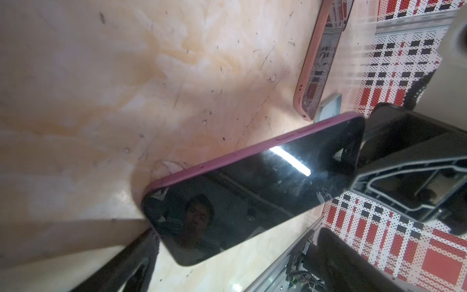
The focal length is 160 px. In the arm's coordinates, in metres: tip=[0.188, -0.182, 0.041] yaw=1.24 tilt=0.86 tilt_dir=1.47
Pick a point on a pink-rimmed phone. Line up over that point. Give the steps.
Pink-rimmed phone: pixel (210, 206)
Going straight down, the gripper lands at: (222, 229)
Offset right in the image: about -0.006 m
Offset up in the image: about 0.016 m
Image right, in the arm's axes = (cos(yaw), sin(yaw)) = (cos(1.24), sin(1.24)) = (0.325, 0.946)
Image up, in the arm's axes = (-sin(yaw), cos(yaw)) = (-0.946, 0.325)
Move = offset right * image right + offset up * image up = -0.006 * (0.325, 0.946) + 0.016 * (-0.946, 0.325) = (-0.017, 0.000) m
Target = tip + move = (0.188, -0.182) + (-0.017, 0.000) = (0.171, -0.182) m
Distance to move = sqrt((-0.017)^2 + 0.000^2) = 0.017 m
Lined up before moving (within 0.02 m)? 0.017 < 0.02, so yes
